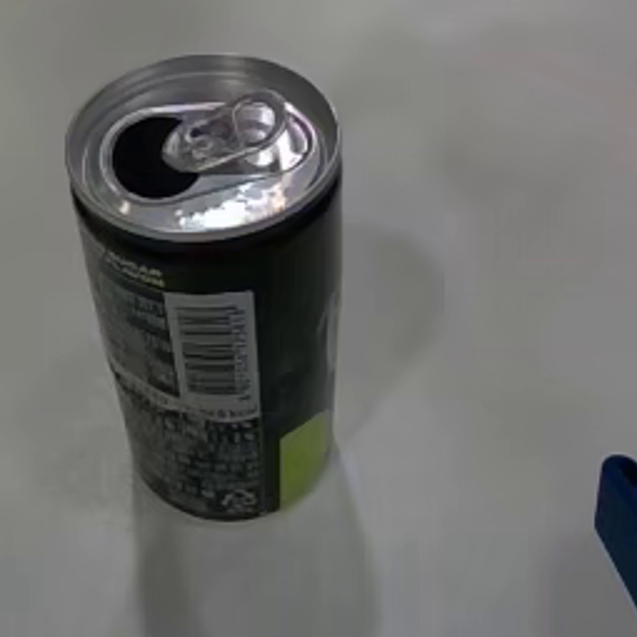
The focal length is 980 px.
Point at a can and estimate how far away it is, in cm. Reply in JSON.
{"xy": [208, 226], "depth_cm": 17.2}
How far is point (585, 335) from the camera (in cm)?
27.7
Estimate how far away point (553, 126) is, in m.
0.342
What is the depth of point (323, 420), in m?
0.232
